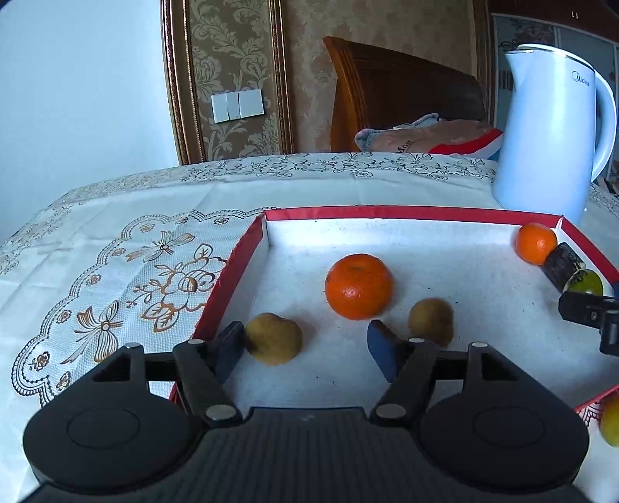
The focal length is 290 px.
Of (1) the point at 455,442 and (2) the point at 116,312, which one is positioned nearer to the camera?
(1) the point at 455,442

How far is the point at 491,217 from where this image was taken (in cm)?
22.8

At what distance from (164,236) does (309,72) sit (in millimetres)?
963

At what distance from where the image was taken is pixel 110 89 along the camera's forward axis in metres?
0.57

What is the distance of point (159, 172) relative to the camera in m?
0.53

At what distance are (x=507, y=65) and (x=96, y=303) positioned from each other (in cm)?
386.6

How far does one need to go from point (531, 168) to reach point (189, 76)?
0.82 meters

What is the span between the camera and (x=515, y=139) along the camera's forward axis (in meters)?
0.27

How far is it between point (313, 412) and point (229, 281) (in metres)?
0.13

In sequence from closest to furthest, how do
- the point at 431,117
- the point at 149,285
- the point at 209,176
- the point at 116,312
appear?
1. the point at 116,312
2. the point at 149,285
3. the point at 209,176
4. the point at 431,117

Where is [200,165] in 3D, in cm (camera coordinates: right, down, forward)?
(-21.1, -18.4, 53.3)

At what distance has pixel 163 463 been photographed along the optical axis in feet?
0.13

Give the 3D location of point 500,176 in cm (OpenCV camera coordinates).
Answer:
(26.2, -10.9, 31.6)

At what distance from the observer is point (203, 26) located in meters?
0.60

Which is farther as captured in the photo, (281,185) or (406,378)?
(281,185)

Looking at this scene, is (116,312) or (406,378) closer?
(406,378)

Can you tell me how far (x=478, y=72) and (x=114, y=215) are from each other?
2.83 m

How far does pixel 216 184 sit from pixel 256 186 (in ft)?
0.22

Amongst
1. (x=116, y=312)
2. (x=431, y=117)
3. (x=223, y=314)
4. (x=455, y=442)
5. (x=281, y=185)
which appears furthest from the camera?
(x=431, y=117)

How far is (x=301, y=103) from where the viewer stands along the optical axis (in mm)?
994

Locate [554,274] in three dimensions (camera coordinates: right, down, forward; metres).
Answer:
(0.203, 0.014, 0.172)

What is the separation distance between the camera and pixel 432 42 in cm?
135.0

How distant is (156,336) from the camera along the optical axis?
0.17 m
